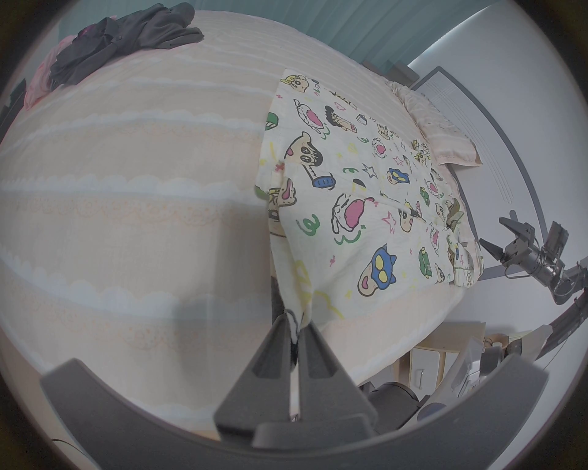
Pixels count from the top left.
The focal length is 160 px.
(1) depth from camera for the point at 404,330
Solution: 0.148 meters
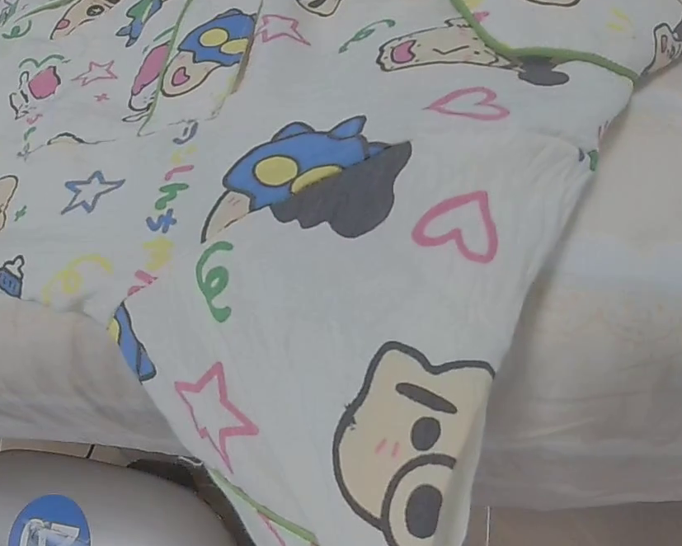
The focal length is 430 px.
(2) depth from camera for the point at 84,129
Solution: 0.176 meters
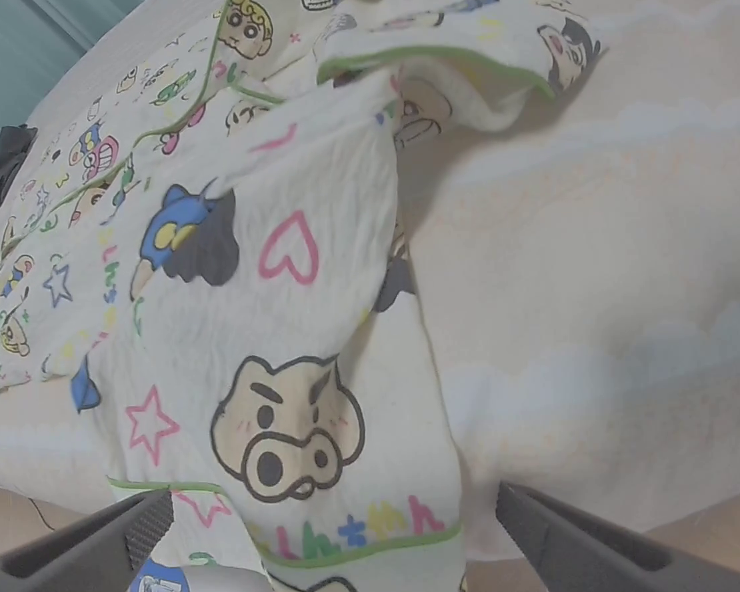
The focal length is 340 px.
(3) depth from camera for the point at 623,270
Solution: 0.089 meters
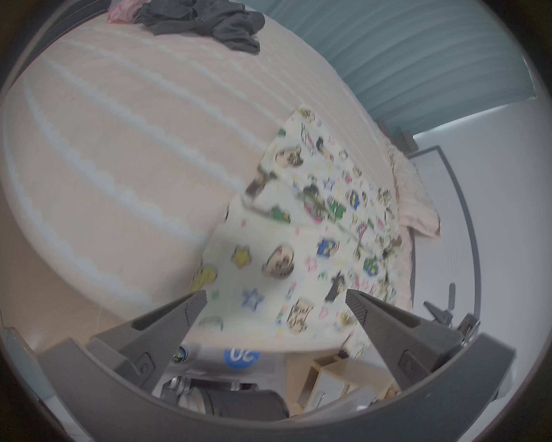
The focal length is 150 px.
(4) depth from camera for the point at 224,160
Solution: 0.166 meters
